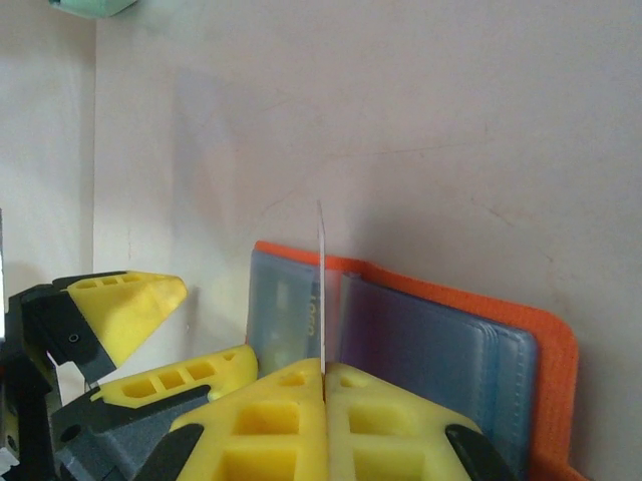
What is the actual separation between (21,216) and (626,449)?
0.66 m

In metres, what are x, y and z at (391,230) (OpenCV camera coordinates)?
(0.024, -0.003, 0.129)

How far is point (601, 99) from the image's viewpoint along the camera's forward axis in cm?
8.3

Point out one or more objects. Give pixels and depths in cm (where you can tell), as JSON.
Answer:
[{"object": "card holder", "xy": [547, 341], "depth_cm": 8.7}, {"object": "credit card", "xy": [322, 286]}]

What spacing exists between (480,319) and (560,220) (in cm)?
2.9

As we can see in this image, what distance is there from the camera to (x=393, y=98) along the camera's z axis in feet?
0.42

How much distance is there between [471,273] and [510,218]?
1.8 cm

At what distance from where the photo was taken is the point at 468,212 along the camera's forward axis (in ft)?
0.35

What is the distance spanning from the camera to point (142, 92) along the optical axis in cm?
35.4

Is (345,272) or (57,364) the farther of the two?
(57,364)

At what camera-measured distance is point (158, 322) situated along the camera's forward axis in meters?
0.24

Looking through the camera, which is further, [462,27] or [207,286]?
[207,286]

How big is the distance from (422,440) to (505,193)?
66 mm

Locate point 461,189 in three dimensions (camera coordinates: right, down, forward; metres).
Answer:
(0.040, -0.014, 0.109)

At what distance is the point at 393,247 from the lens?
12.8cm

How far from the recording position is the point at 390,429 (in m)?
0.07

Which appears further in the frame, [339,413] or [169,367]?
[169,367]

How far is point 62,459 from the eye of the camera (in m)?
0.12
